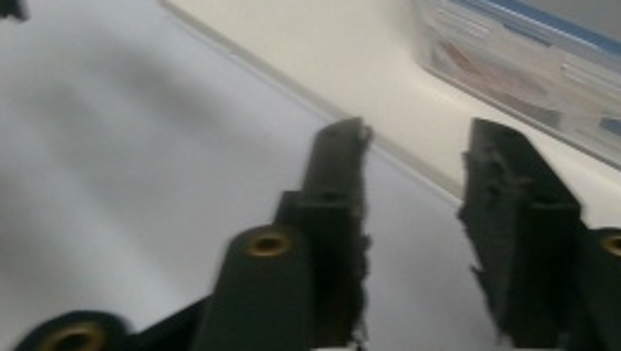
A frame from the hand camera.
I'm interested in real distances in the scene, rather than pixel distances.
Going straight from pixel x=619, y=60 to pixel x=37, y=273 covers 20 centimetres.
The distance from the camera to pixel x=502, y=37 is 15 centimetres.
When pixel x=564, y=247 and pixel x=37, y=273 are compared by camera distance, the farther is pixel x=37, y=273.
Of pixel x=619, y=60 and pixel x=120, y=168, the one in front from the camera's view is pixel x=619, y=60.
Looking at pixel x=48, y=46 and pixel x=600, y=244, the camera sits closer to pixel x=600, y=244.
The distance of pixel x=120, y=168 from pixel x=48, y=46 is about 11 centimetres.
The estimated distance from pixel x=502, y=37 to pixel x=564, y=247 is 9 centimetres.
